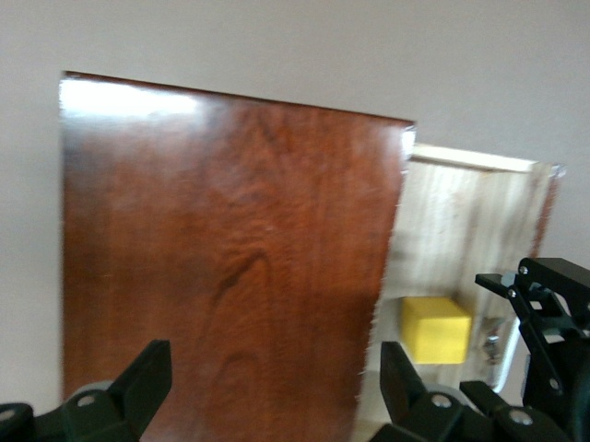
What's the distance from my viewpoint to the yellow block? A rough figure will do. 333 mm
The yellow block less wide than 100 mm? yep
